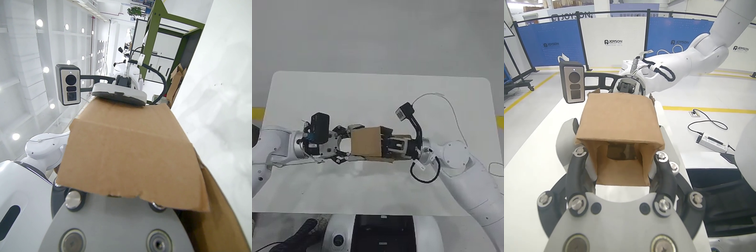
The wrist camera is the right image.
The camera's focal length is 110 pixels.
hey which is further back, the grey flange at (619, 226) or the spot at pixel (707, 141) The spot at pixel (707, 141).
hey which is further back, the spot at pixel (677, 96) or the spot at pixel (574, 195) The spot at pixel (677, 96).
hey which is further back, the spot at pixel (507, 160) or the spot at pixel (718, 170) The spot at pixel (507, 160).
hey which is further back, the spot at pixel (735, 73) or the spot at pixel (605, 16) The spot at pixel (735, 73).
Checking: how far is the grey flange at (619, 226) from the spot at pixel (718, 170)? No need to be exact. 795 millimeters.
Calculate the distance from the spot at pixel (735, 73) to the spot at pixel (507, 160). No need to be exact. 4594 millimeters.
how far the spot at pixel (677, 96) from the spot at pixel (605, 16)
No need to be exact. 2311 millimeters.
